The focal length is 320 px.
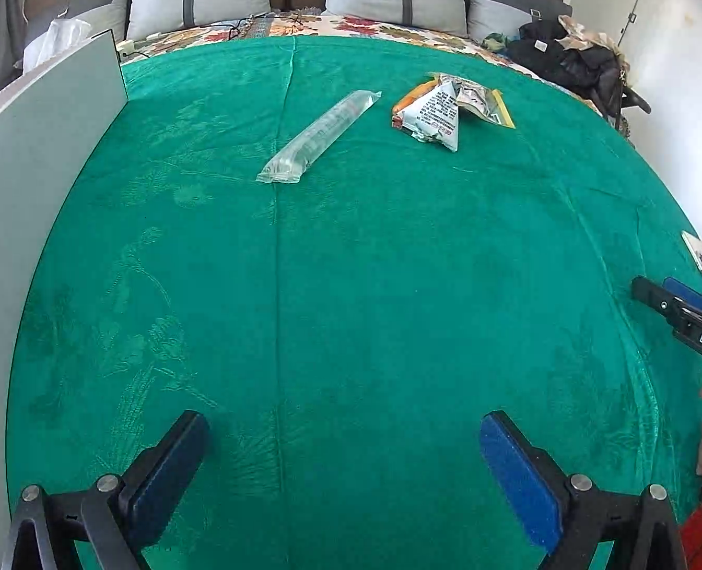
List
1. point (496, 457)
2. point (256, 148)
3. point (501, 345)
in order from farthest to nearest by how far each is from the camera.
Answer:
1. point (256, 148)
2. point (501, 345)
3. point (496, 457)

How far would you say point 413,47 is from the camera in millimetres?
425

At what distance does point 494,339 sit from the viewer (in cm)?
14.4

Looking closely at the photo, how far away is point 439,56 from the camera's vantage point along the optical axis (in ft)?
1.36

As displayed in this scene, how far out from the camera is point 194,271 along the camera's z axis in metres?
0.14

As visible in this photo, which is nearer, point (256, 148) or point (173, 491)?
point (173, 491)

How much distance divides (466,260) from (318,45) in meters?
0.41

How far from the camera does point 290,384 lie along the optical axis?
0.12 metres

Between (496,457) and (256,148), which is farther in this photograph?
(256,148)

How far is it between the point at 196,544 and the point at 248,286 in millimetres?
115

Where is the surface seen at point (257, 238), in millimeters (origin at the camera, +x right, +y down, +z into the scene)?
(-48, -24, 160)

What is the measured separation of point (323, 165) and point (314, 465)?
0.17 m

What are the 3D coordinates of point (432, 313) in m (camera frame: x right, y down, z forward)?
(0.038, 0.013, 0.148)

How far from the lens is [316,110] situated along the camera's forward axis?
24.4 centimetres

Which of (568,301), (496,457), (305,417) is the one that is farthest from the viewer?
(568,301)

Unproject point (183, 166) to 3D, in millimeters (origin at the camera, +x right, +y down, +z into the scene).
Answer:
(-114, -85, 191)

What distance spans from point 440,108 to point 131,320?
9.62 inches

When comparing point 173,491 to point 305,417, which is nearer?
point 173,491

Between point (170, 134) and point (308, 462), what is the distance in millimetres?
257

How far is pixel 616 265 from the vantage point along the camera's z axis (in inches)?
7.68

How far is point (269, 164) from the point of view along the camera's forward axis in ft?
0.59

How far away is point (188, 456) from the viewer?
86mm

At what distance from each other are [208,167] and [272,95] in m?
0.12
